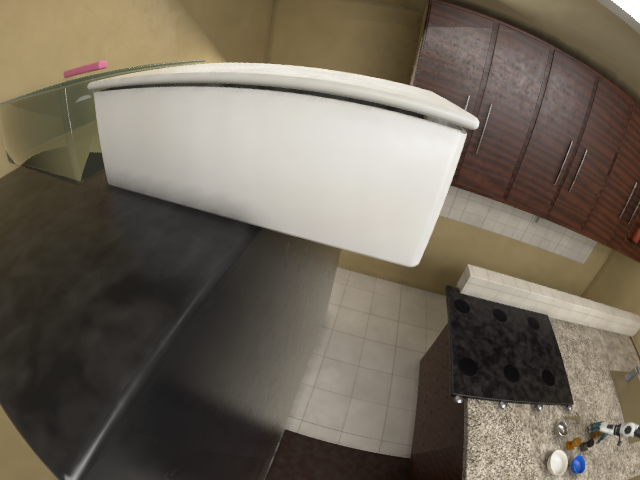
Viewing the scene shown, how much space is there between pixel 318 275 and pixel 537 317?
64.80 inches

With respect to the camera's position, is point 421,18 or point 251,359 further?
point 421,18

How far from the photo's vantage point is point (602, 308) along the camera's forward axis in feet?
4.656

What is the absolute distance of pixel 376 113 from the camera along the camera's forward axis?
0.830 feet

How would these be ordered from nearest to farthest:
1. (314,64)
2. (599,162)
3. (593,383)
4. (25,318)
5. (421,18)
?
(25,318), (593,383), (599,162), (421,18), (314,64)

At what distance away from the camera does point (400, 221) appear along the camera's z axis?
311 millimetres

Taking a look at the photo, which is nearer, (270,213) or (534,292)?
(270,213)

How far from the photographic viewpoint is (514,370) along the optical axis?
3.913ft

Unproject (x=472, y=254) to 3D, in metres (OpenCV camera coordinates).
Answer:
(1.556, 0.148, 2.583)

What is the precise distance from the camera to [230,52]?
158.6 centimetres

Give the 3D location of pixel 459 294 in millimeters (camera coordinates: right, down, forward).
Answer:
(913, 357, 1666)

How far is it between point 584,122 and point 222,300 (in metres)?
2.220

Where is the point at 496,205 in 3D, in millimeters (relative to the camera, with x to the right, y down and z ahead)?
(1618, -316, 2219)

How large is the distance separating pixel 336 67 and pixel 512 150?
148.7 cm

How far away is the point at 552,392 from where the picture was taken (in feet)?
3.451

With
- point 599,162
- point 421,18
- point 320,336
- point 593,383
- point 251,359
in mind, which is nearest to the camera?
point 251,359

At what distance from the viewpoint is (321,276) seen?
1319 mm

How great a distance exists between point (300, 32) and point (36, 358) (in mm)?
2527

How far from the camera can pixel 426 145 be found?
10.09 inches

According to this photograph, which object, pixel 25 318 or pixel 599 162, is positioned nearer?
pixel 25 318

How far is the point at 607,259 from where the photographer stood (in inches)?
79.67

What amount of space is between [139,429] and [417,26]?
250.1 cm

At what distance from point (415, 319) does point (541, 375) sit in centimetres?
152.6
